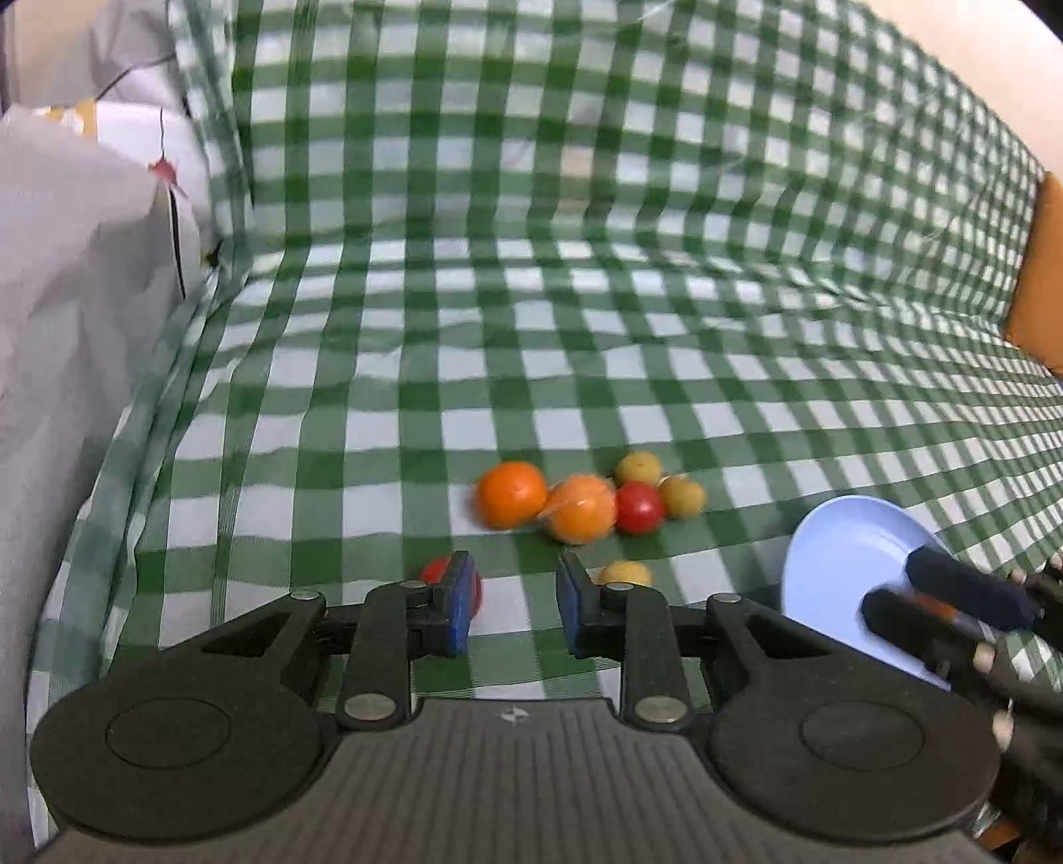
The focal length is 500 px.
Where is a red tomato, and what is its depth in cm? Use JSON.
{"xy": [640, 505], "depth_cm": 27.3}
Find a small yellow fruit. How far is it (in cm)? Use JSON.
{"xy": [684, 496], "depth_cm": 28.2}
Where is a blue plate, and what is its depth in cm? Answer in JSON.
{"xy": [850, 547], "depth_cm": 28.1}
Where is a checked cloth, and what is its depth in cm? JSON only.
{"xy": [732, 238], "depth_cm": 52.4}
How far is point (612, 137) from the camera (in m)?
0.43
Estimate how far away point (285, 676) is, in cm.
6.5
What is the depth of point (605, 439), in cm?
32.5
